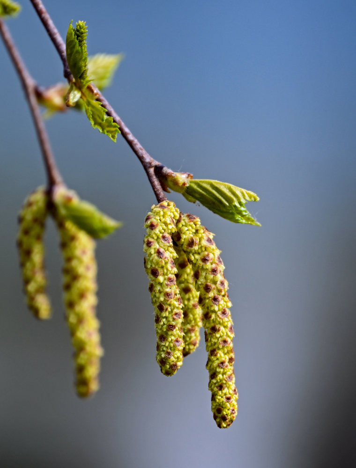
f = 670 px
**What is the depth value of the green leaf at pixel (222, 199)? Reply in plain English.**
Somewhere near 0.100 metres.

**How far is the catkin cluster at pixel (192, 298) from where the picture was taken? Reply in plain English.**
Looks like 0.105 metres.

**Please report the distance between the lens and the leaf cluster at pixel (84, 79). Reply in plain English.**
0.096 metres.

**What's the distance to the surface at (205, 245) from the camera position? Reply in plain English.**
Estimated at 0.099 metres.

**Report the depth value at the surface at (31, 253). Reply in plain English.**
Looks like 0.078 metres.

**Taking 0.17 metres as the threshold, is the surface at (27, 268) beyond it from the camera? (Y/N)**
N

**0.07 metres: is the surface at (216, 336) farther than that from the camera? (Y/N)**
Y

